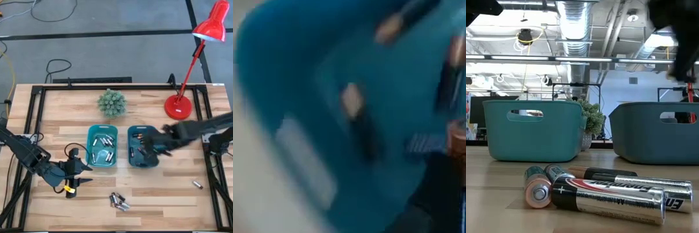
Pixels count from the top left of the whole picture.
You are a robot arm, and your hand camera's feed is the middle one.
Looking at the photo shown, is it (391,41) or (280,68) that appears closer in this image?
(280,68)

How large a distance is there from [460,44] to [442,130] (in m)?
0.056

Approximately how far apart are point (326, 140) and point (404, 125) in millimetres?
51

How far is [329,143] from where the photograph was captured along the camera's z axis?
0.233 metres

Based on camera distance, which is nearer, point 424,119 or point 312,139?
point 312,139

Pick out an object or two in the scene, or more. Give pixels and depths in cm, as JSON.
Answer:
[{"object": "copper-topped dark battery", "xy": [465, 181], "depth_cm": 8.5}]

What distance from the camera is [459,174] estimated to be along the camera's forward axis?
0.087 meters

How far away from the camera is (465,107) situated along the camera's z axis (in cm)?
23.3

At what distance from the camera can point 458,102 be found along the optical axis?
23.4 centimetres

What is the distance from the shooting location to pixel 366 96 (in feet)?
0.815

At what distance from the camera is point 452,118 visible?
236mm

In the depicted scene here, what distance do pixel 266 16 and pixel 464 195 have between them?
0.138 metres

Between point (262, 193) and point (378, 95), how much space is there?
10.4 centimetres

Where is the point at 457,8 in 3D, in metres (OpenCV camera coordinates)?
(0.069, -0.069, 0.233)

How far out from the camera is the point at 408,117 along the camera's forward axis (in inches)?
9.56

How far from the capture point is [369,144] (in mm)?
238

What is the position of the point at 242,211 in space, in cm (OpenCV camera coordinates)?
(-7.1, 6.5, 27.4)

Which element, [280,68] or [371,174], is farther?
[371,174]
